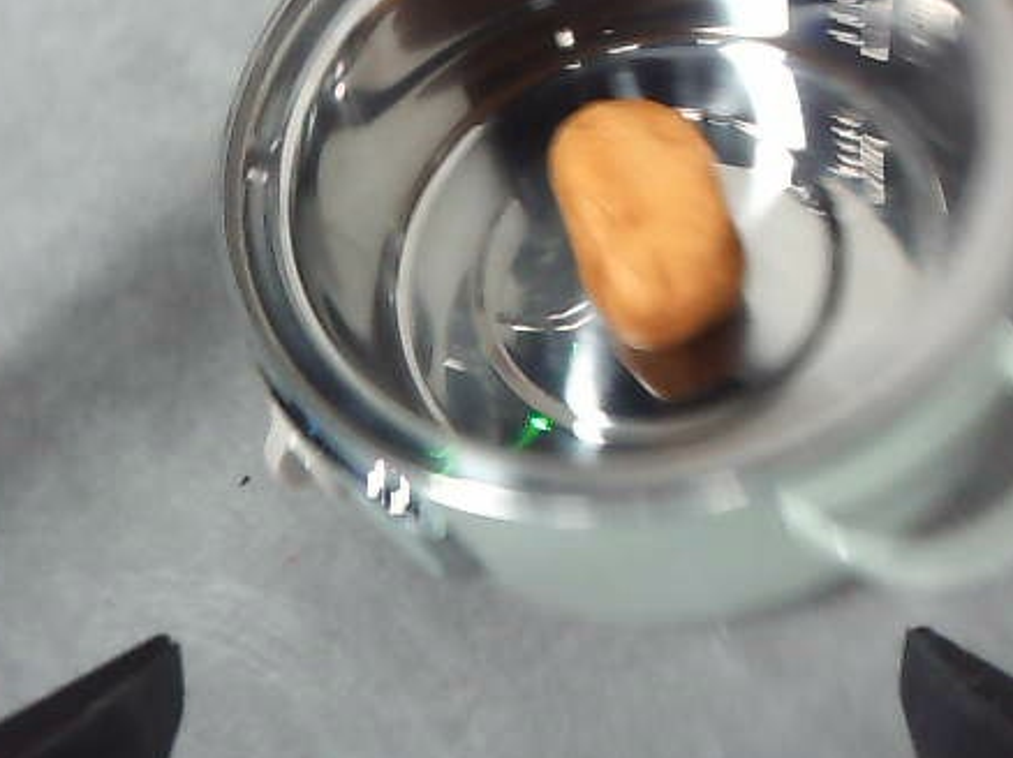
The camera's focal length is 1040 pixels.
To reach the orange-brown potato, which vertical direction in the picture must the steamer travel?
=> up
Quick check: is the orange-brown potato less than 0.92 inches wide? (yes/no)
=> no
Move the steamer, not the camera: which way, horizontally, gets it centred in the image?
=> left
